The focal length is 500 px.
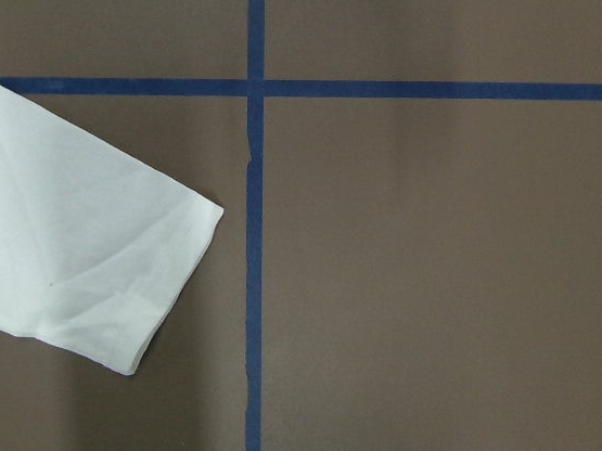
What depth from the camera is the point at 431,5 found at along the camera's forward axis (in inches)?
11.61

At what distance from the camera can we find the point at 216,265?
0.31 m

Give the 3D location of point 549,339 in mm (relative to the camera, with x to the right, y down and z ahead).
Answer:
(159, 73, 326)

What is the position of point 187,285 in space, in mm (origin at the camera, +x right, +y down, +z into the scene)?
(-71, 38, 314)

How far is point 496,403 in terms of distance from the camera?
33.1 cm

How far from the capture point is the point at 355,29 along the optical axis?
0.29 metres

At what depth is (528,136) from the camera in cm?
30.7

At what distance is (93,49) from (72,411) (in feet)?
0.75

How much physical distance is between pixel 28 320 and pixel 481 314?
28.6 centimetres

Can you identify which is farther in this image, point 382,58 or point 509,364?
point 509,364

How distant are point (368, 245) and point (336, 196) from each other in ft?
0.12

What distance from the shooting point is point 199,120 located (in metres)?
0.30

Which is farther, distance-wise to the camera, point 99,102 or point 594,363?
point 594,363

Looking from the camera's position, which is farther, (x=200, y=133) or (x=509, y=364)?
(x=509, y=364)

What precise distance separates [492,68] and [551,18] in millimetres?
45

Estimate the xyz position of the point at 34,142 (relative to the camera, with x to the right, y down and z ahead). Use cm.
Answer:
(-16.2, -5.0, 29.9)

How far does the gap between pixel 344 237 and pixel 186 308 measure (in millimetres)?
109

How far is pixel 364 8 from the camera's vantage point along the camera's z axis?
0.965 feet

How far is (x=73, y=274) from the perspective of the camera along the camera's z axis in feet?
1.02

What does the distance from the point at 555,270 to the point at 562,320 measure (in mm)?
33

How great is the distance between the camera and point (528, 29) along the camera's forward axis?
299 millimetres
